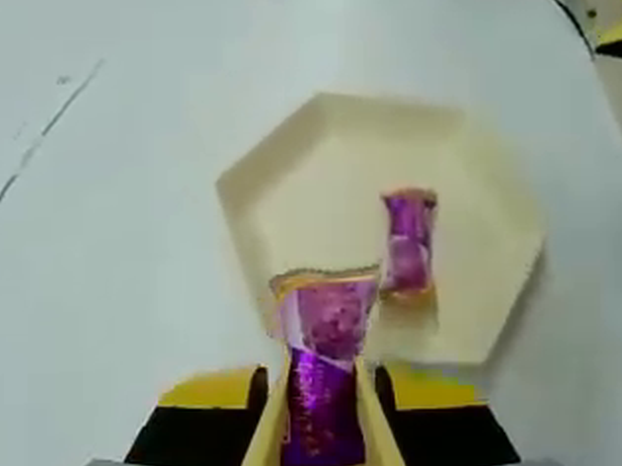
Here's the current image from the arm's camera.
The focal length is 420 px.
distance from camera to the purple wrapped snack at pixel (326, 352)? 0.14 m
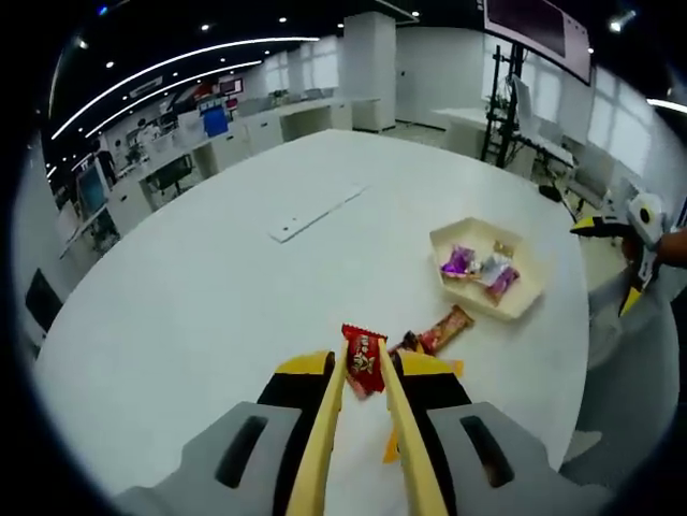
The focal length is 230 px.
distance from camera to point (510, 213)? 0.47 m
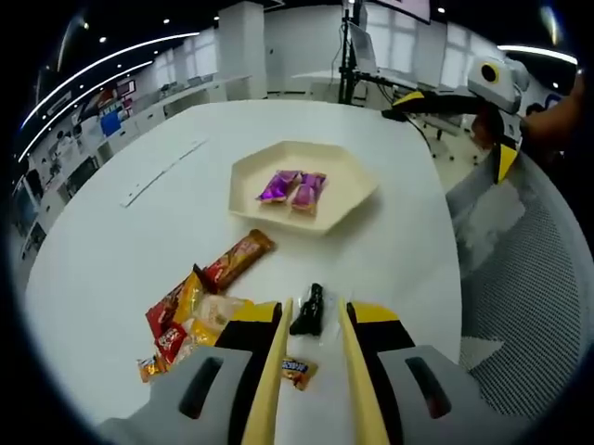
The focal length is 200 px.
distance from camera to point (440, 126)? 1.81 m
